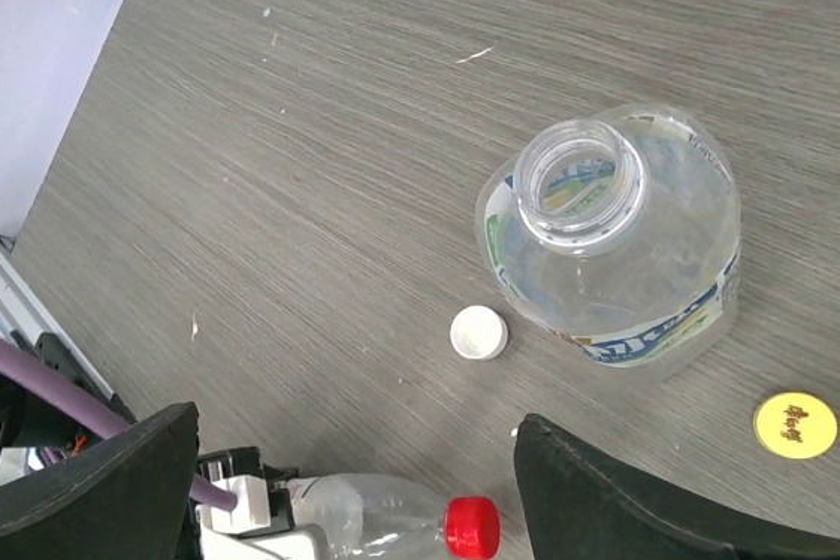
For a grab at the centre of this view, which way would the grab be too far relative to the yellow cap seen at (795, 423), right or left?
Answer: left
If you walked around to the far side and faced the camera, would the blue-label bottle seen at (632, 247) be on your right or left relative to the red cap seen at (473, 527)?
Answer: left
If the blue-label bottle seen at (632, 247) drifted to the left in the image and the red cap seen at (473, 527) didn't move, would the two get closer horizontally?
Answer: yes
From the camera's perspective, if the gripper moves sideways to knock the white cap seen at (477, 335) aside, is the gripper side closest to the white cap seen at (477, 335) its left or right?
Answer: right
If image x increased to the left instead, would the x of the white cap seen at (477, 335) minus the x of the yellow cap seen at (795, 423) be positive or negative?
Answer: positive
If the screen darkens row by row starting at the top, which of the blue-label bottle seen at (632, 247) or the white cap seen at (477, 335) goes dark first?
Answer: the blue-label bottle
